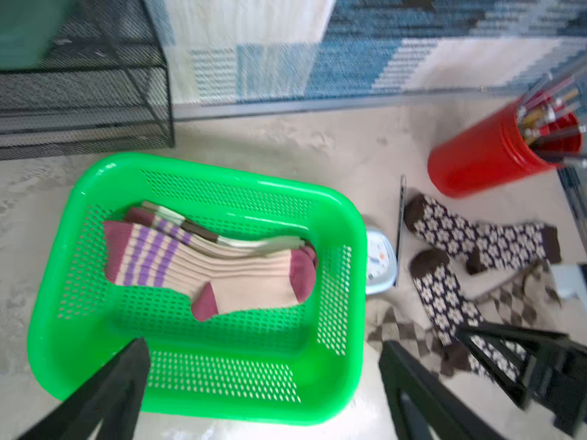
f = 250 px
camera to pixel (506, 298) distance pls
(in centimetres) Approximately 47.4 cm
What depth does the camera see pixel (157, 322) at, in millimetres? Approximately 341 mm
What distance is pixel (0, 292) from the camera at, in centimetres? Approximately 31.3 cm
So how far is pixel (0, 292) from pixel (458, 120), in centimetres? Approximately 82.6 cm
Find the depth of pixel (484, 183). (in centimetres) Approximately 42.8 cm
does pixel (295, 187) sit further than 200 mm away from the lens Yes
